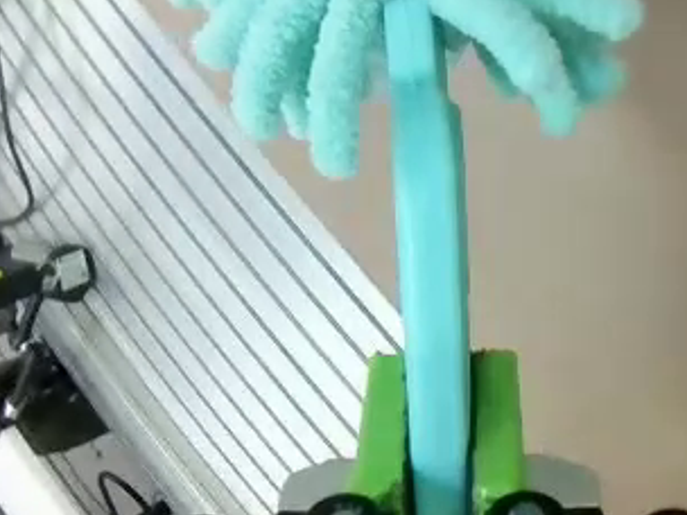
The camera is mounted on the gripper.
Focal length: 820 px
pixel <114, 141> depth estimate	67 cm.
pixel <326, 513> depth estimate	10 cm.
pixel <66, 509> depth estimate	75 cm.
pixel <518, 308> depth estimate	33 cm.
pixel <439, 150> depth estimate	11 cm.
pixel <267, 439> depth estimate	67 cm.
